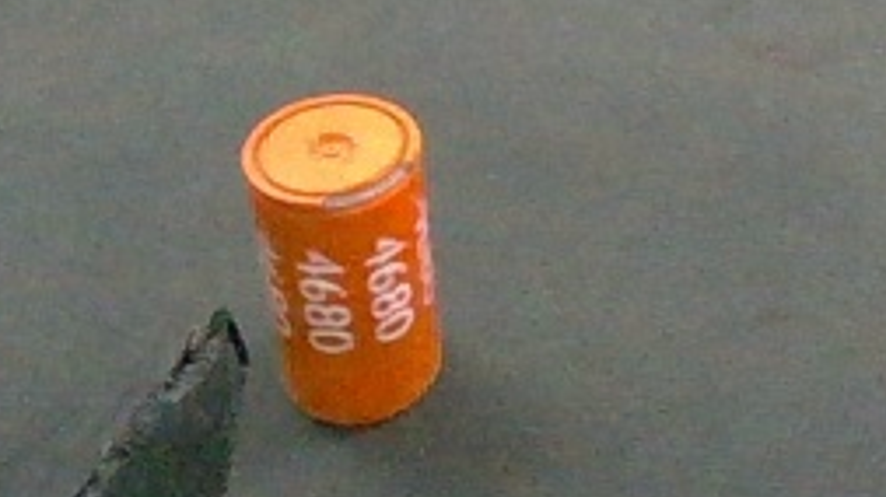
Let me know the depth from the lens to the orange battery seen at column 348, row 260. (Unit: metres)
Looks like 0.354 m.
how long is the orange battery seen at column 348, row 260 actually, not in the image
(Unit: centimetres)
close to 9.1 cm
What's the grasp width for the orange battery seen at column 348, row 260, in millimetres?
I'd say 43 mm.
